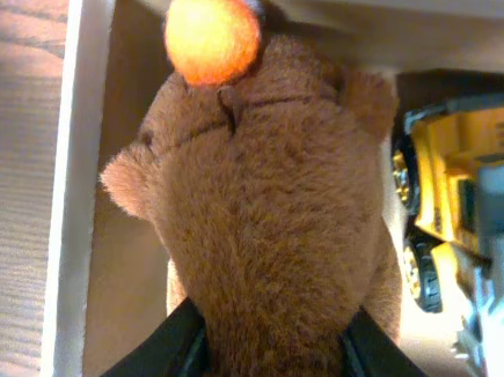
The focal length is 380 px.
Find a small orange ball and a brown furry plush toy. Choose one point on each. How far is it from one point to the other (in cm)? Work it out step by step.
Small orange ball: at (212, 28), depth ~ 8.4 cm
Brown furry plush toy: at (246, 172), depth ~ 7.8 cm
Offset across the image ~ 3.3 cm
Depth offset = 8.4 - 7.8 = 0.6 cm
Total distance = sqrt(offset across the image**2 + depth offset**2) = sqrt(3.3**2 + 0.6**2) = 3.4 cm
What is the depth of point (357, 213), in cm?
7.9
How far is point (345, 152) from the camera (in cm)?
8.2
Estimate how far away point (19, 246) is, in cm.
20.0
